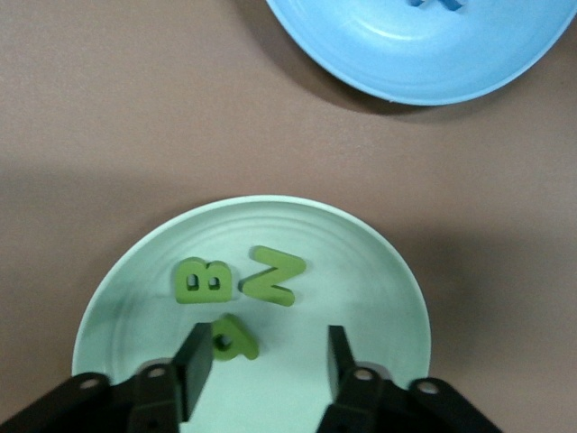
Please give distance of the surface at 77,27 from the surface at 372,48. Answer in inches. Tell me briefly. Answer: The distance is about 5.9 inches.
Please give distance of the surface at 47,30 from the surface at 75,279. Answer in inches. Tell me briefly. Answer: The distance is about 5.0 inches.
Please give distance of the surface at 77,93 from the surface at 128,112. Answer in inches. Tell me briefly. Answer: The distance is about 1.0 inches.
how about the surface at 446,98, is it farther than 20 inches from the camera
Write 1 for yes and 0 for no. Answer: 0
